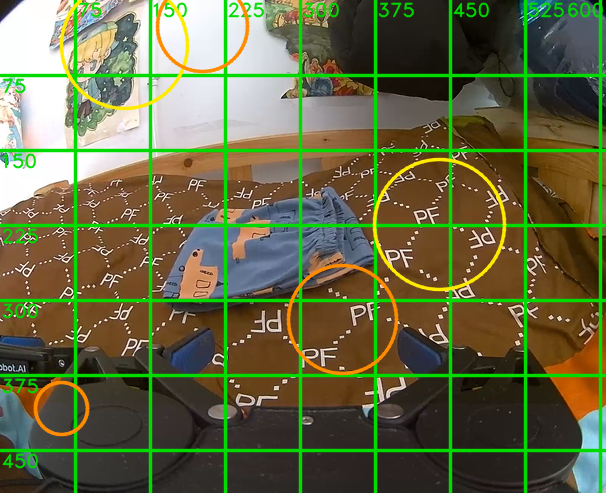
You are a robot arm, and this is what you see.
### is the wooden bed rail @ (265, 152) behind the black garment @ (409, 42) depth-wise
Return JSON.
{"result": true}

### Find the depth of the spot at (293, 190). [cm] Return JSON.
{"result_cm": 49.1}

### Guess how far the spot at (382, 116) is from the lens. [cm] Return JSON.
{"result_cm": 57.9}

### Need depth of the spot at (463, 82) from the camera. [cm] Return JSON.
{"result_cm": 31.1}

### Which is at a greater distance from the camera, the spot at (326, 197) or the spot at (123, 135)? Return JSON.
{"result": "spot at (123, 135)"}

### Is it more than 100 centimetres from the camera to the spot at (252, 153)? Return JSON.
{"result": false}

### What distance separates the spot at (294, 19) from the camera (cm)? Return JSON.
{"result_cm": 47.2}

